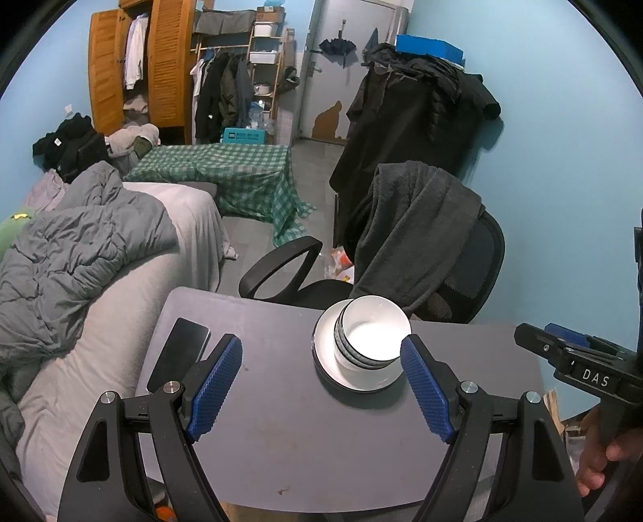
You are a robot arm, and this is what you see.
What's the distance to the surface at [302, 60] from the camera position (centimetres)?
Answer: ~149.3 centimeters.
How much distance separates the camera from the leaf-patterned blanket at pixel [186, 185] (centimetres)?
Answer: I can't see the leaf-patterned blanket here.
